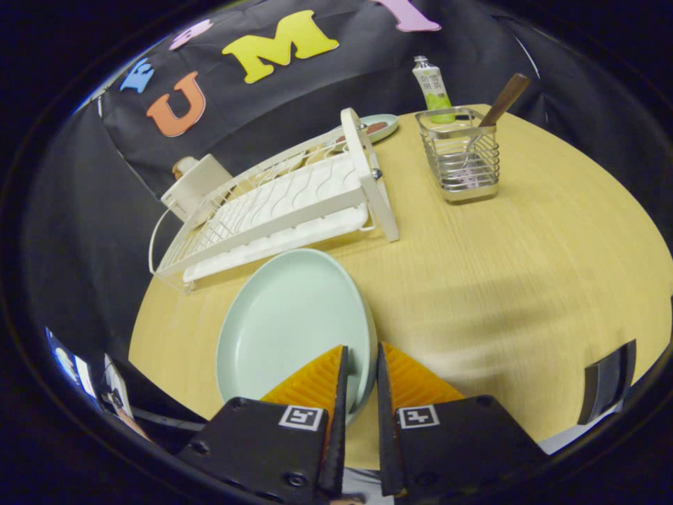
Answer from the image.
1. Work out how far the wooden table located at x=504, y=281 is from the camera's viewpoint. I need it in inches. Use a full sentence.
The range from the camera to the wooden table located at x=504, y=281 is 5.6in.
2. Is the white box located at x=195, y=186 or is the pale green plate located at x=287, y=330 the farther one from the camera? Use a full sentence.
From the camera's viewpoint, the farther of the white box located at x=195, y=186 and the pale green plate located at x=287, y=330 is the white box.
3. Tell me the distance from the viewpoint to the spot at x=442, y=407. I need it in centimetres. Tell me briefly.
The camera is separated from the spot at x=442, y=407 by 5.5cm.
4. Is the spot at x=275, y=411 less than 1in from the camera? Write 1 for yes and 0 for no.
0
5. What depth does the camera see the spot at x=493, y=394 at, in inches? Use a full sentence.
The z-distance from the camera to the spot at x=493, y=394 is 3.4in.
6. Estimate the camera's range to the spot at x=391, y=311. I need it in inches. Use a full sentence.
In this image, the depth of the spot at x=391, y=311 is roughly 6.6in.
